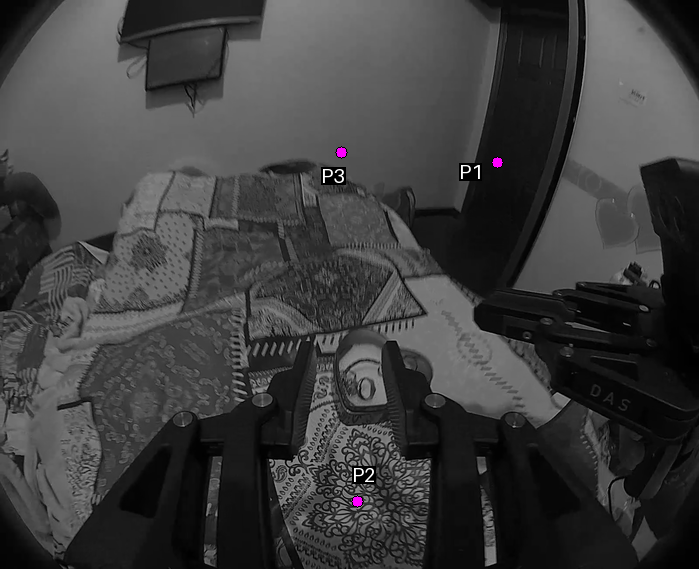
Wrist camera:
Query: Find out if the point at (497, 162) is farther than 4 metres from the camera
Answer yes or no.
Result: no
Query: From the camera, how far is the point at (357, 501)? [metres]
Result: around 0.17 metres
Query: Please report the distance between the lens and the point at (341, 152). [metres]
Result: around 1.51 metres
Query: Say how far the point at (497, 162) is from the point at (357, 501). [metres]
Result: around 2.18 metres
